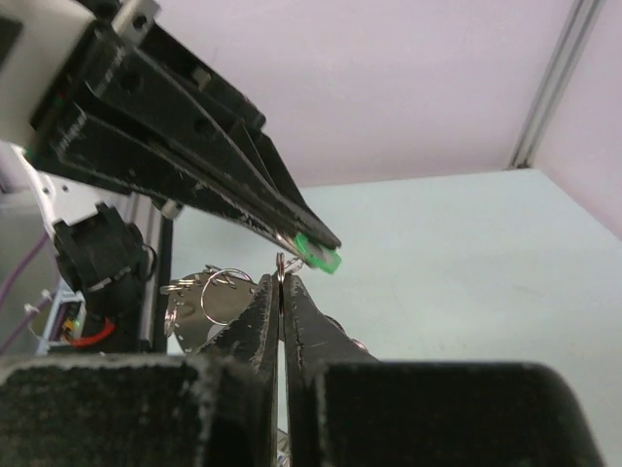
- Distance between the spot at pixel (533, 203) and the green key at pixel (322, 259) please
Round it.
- About 69 cm.
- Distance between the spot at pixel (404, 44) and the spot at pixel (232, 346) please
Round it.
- About 73 cm.
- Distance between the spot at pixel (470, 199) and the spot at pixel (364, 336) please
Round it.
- About 37 cm.
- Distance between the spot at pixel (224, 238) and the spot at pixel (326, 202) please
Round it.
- About 19 cm.
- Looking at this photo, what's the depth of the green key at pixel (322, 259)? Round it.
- 19 cm, roughly.
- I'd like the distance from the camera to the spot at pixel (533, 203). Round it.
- Around 76 cm.
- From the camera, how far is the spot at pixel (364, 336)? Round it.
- About 53 cm from the camera.
